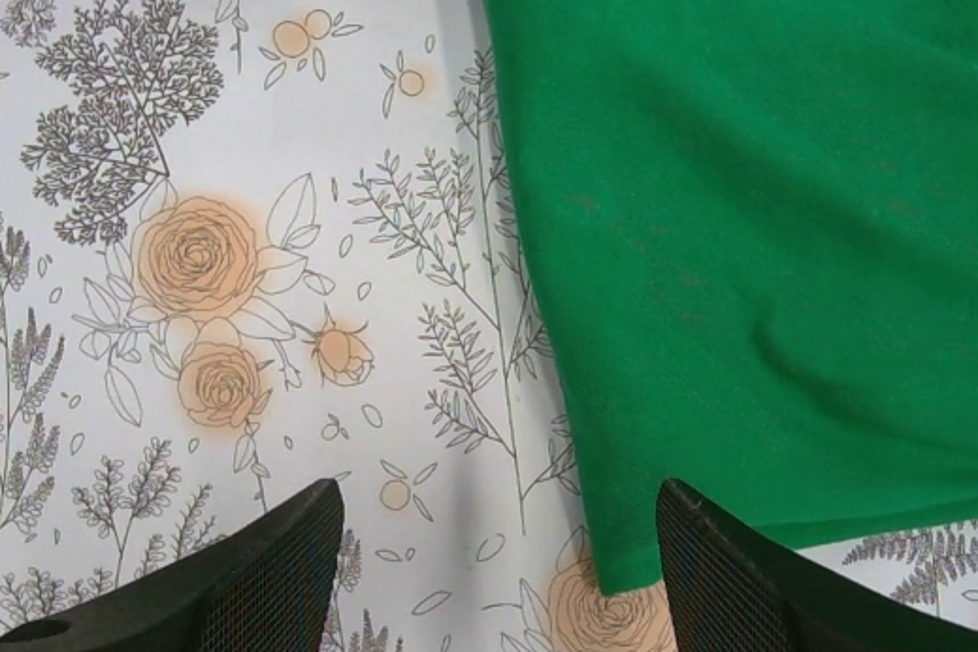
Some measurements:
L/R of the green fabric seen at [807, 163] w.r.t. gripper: right
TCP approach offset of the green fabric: 10.9 cm
